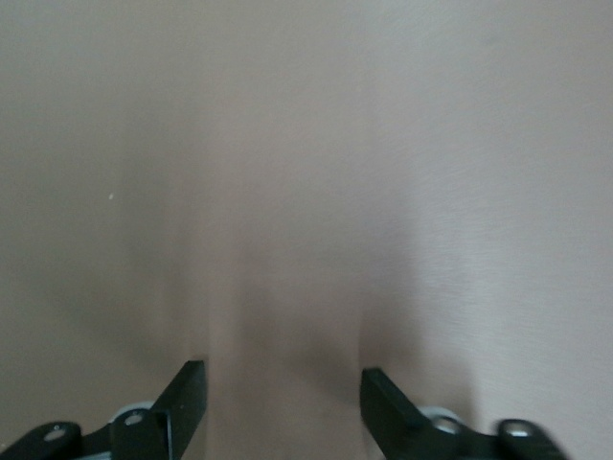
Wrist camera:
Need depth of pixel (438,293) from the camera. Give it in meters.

0.147 m.

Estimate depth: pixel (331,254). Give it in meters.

0.156 m.

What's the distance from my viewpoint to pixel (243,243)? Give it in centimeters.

16.2 cm.

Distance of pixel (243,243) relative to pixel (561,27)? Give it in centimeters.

16.4 cm.

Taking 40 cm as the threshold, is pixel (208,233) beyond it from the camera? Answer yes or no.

No.

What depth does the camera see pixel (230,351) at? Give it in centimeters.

15.6 cm.

